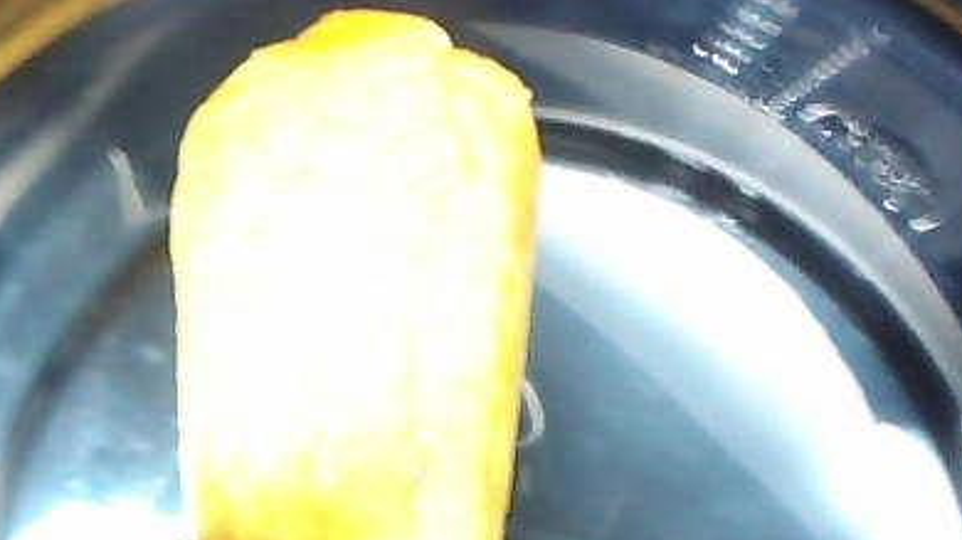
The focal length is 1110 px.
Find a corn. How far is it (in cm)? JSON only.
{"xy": [353, 479], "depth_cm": 10.3}
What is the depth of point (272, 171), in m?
0.109
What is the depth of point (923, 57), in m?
0.143
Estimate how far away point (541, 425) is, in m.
0.177
